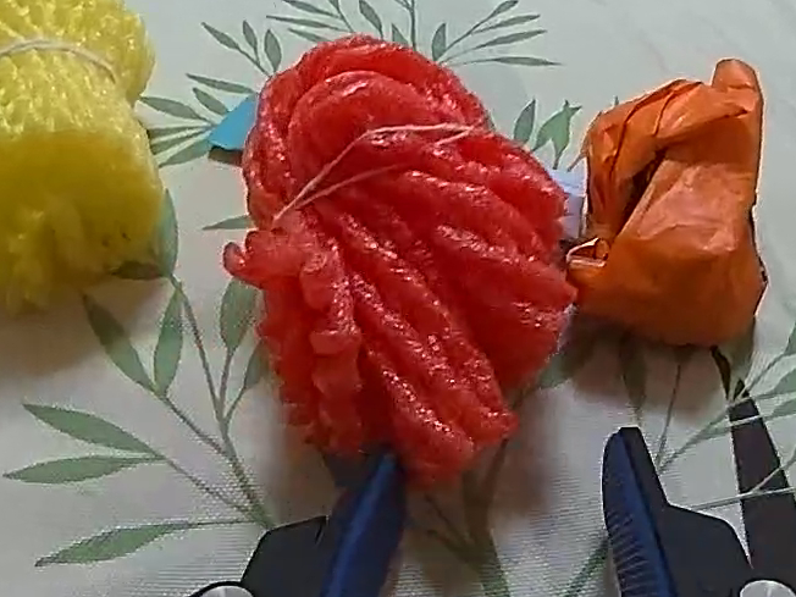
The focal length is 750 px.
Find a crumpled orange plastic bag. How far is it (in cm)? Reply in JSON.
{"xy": [675, 214], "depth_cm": 13.9}
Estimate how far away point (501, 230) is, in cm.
11.7
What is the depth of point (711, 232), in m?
0.137
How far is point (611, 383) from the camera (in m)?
0.148
